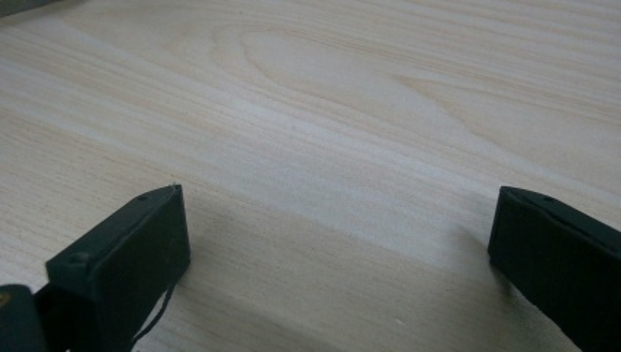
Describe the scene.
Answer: A pale surface with wood grain fills most of the view. Two dark gripper fingers reach in from the lower left and lower right, with nothing held between them. Part of something dark shows at the top left corner.
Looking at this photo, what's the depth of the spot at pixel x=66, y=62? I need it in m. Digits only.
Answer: 0.135
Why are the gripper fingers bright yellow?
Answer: The gripper fingers are black, not yellow.
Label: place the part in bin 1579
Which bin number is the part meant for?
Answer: Bin 1579
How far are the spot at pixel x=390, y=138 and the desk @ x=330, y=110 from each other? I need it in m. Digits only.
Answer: 0.025
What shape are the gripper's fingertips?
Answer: Blocky, with flat faces
